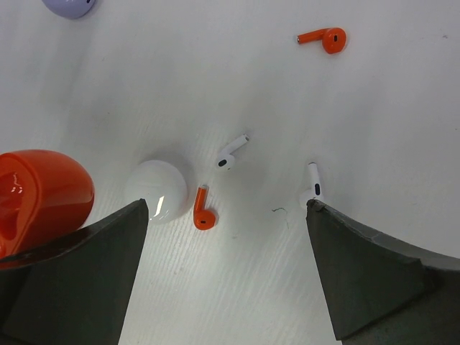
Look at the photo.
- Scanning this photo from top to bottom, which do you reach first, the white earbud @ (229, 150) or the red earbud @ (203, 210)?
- the white earbud
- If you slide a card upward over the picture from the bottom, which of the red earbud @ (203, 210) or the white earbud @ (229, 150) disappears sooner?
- the red earbud
